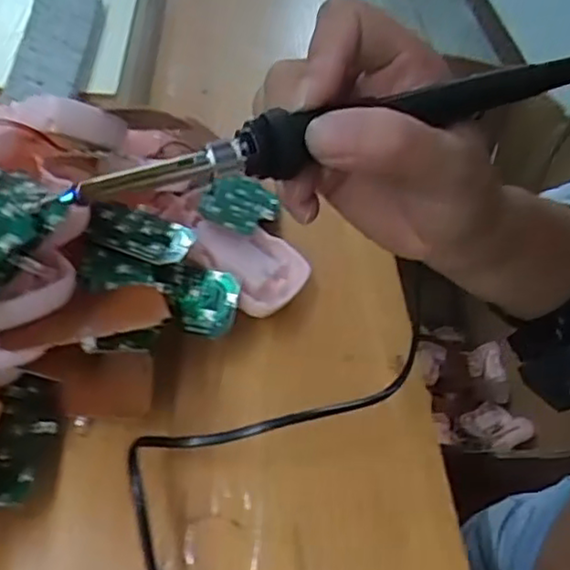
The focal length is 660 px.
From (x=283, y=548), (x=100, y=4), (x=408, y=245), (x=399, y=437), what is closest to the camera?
(x=408, y=245)

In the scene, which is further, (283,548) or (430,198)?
(283,548)

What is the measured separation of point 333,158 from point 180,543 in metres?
0.201

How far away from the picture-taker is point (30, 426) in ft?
1.065

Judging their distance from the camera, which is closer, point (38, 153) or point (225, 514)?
point (225, 514)

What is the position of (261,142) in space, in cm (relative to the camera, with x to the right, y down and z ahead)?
(-0.8, -4.7, 21.6)

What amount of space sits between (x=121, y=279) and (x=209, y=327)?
0.184 feet

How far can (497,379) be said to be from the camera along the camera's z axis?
113.8 cm

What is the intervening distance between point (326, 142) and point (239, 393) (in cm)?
19.4

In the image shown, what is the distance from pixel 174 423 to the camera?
1.119 ft

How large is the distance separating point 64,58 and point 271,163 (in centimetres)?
30.7

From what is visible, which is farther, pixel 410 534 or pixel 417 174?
pixel 410 534

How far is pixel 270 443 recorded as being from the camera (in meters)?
0.342

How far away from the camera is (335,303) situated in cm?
40.3

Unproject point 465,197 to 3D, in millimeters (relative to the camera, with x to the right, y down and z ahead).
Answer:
(64, -31, 233)

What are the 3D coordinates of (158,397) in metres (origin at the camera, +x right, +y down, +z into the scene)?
(-0.066, 0.059, 0.346)

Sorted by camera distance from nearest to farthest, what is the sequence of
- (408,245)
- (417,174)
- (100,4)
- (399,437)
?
(417,174)
(408,245)
(399,437)
(100,4)

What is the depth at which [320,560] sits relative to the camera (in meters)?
0.315

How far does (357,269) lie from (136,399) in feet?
0.503

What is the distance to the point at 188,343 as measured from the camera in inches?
14.50

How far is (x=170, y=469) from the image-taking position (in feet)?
1.075

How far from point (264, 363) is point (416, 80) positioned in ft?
0.637

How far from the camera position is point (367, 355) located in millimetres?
388
